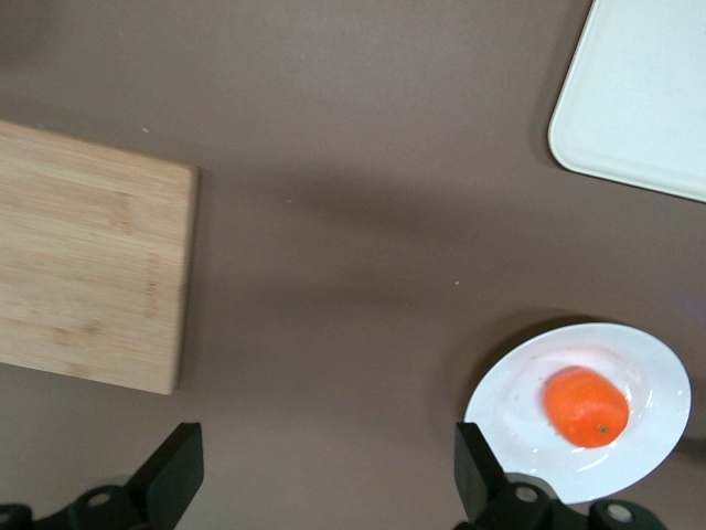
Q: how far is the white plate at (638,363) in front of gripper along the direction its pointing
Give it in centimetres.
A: 25.4 cm.
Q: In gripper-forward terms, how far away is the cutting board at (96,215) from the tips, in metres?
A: 0.216 m.
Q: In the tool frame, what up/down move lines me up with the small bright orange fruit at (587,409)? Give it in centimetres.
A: 8.0 cm down.
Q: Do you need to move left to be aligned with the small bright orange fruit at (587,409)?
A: No.
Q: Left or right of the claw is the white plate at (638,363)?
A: Right.
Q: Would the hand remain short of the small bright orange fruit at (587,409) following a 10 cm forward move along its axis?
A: Yes.
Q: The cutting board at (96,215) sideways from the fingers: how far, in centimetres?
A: 21.8 cm to the left.
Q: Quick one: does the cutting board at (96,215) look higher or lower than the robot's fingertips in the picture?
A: Higher.
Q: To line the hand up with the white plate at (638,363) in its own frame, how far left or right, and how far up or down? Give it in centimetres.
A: 29.0 cm to the right, 5.4 cm down.
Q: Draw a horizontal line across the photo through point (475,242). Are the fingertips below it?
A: Yes.
